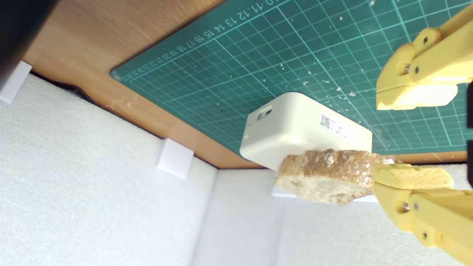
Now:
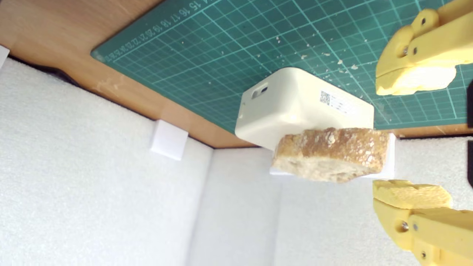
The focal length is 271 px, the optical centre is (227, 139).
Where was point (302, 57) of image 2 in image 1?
[304, 83]
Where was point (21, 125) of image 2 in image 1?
[37, 137]
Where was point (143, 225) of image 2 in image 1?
[145, 242]
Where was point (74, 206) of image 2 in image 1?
[80, 218]
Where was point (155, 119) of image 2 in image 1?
[163, 138]
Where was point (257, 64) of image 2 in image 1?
[262, 88]
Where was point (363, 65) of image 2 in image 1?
[361, 92]
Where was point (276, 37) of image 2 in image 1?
[280, 64]
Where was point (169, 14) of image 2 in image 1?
[185, 40]
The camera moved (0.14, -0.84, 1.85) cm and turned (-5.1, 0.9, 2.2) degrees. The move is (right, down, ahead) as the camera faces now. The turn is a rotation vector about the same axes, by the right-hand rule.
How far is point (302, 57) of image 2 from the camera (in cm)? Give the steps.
In image 1: (304, 83)
Lens distortion: small
With the camera's turn undone = (304, 83) rotated by (5.1, -0.9, -2.2) degrees = (298, 55)
Disparity in x = 298 − 302 = -4 px, too small to triangulate
Estimated depth ≈ 27.9 cm
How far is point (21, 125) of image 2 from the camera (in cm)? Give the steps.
In image 1: (37, 137)
Lens distortion: small
With the camera's turn undone = (37, 137) rotated by (5.1, -0.9, -2.2) degrees = (30, 120)
Disparity in x = 30 − 21 = 9 px, too small to triangulate
Estimated depth ≈ 41.8 cm
